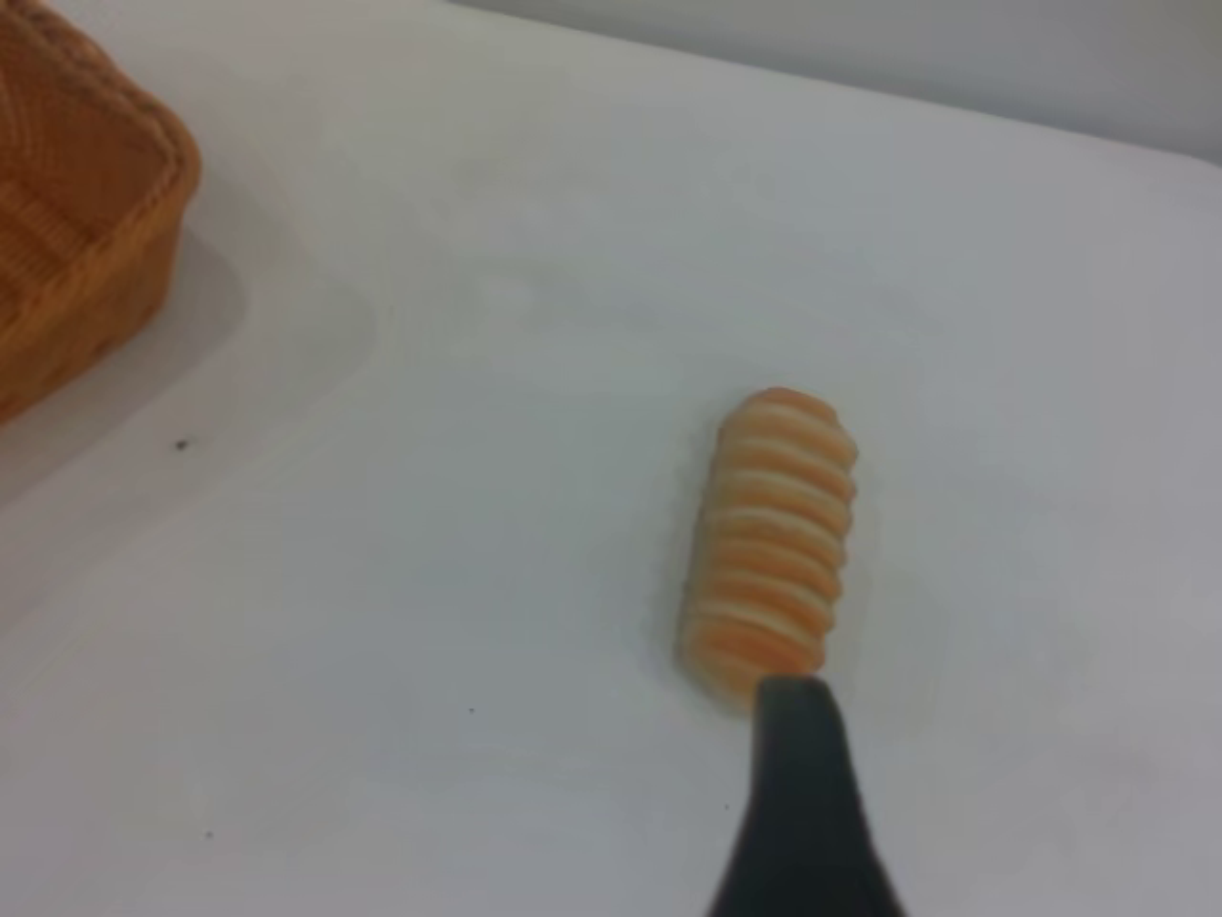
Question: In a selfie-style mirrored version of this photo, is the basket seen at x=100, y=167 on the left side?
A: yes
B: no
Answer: B

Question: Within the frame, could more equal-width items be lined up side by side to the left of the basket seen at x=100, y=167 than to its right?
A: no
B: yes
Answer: A

